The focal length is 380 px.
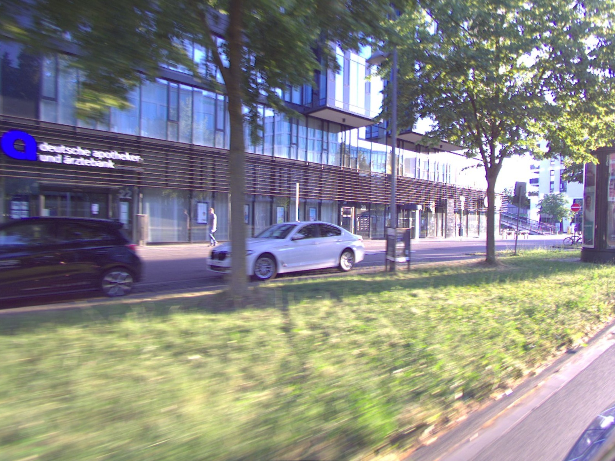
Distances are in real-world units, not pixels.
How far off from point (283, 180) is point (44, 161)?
11.9 m

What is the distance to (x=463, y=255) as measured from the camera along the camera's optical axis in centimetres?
1699

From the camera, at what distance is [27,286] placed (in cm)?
604

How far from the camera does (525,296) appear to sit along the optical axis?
726cm

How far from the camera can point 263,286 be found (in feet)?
25.7

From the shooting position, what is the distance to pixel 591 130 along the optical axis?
34.9 ft

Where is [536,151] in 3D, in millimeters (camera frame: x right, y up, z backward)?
(7605, 2518, -12746)

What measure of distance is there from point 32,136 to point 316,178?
51.2 ft

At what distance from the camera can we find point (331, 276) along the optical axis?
29.6 feet

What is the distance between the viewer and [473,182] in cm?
4151

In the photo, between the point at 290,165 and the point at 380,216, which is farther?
the point at 380,216

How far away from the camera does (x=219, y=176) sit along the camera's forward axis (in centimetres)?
2111

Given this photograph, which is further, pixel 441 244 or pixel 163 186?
pixel 441 244

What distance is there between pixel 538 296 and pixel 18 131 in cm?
1759

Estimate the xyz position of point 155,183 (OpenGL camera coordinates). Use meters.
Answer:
(-7.49, 2.22, -18.71)

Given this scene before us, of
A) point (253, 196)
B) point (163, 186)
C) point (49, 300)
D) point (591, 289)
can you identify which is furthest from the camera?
point (253, 196)

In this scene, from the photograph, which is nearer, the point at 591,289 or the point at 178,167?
the point at 591,289

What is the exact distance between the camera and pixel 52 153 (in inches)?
605

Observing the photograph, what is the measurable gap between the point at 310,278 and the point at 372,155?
21.7 m

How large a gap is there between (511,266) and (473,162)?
3.62 metres

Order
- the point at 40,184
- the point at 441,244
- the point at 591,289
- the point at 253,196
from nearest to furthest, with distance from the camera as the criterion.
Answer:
the point at 591,289 → the point at 40,184 → the point at 253,196 → the point at 441,244

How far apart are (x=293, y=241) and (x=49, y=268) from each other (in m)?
5.36

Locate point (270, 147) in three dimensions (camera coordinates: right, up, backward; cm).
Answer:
(-228, 486, -2310)
